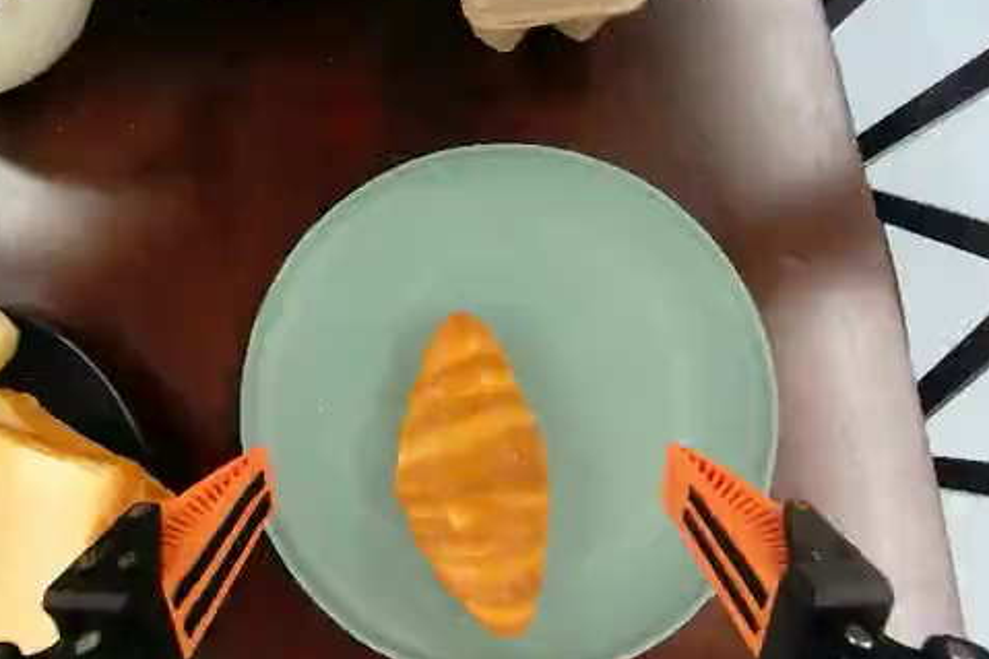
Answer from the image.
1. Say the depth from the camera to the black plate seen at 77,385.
25.0cm
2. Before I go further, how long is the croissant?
13.1cm
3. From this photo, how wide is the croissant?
6.4cm
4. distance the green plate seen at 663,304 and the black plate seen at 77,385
30.0cm
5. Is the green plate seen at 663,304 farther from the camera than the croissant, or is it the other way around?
the green plate
